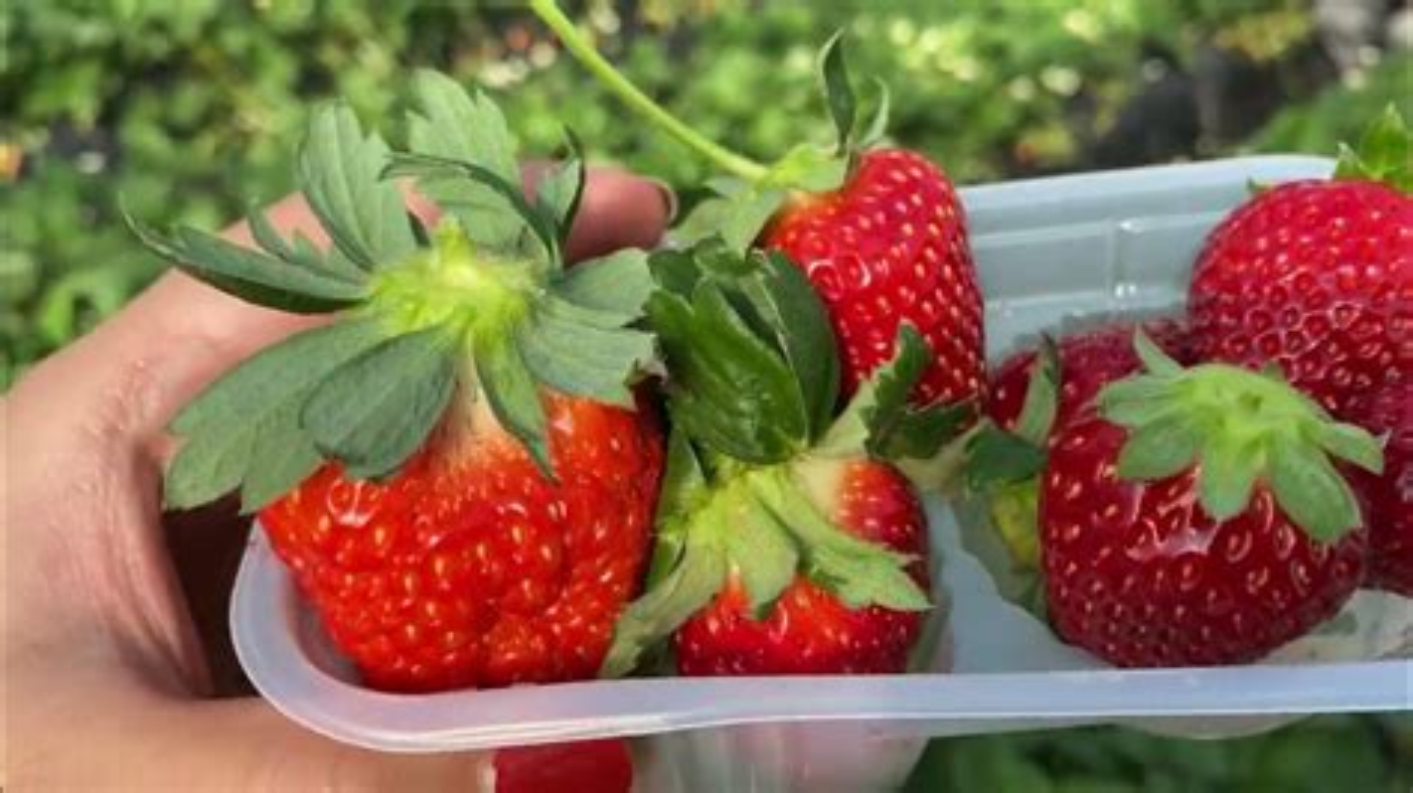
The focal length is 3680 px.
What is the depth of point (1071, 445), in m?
0.42
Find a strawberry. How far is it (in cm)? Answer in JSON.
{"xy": [436, 406], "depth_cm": 39.7}
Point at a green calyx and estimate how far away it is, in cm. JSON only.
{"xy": [406, 305], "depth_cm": 40.4}
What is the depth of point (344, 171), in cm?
42.3
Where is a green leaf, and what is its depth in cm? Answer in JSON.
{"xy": [251, 272], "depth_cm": 40.6}
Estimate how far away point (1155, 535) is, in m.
0.41
